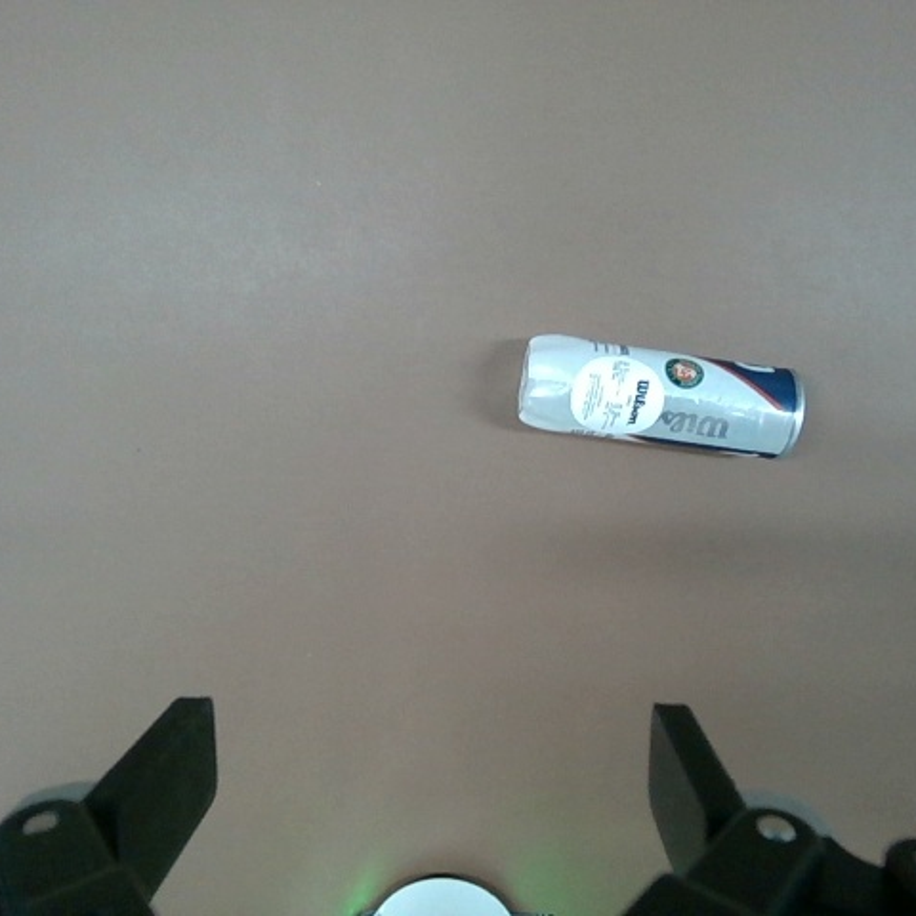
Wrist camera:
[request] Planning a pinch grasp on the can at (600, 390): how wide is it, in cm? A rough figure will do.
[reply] 7 cm.
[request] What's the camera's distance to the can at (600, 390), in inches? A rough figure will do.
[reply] 22 in.
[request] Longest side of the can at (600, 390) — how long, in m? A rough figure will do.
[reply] 0.22 m.
